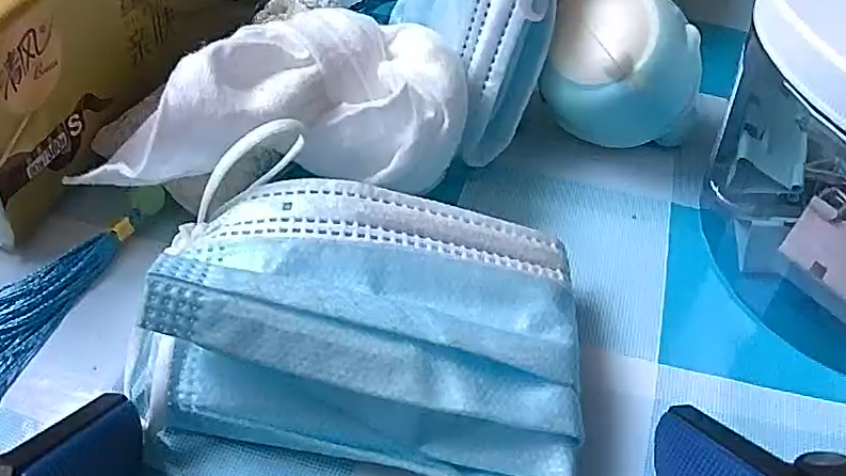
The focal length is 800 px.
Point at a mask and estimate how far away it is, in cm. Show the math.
Position in the image: (335, 318)
Edge pixels: (146, 283), (579, 368)
Size in the image = √((579 − 146)² + (368 − 283)²) = 441 px
Actual size ≈ 8.2 cm
Depth = focal length × actual size / size in the image = 800 × 8.2 / 441 = 14.9 cm
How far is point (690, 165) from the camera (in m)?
0.22
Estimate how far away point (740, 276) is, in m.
0.18
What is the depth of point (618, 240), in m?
0.20
